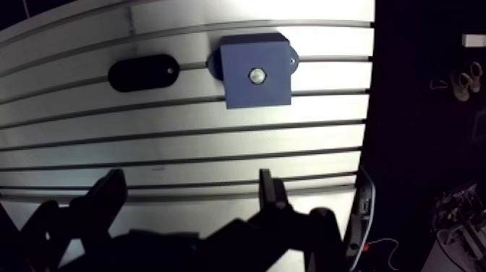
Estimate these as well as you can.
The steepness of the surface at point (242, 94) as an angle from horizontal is 1 degree.
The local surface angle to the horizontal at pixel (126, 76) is 15 degrees.
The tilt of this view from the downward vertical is 29 degrees.
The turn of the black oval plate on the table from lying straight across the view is 2 degrees.
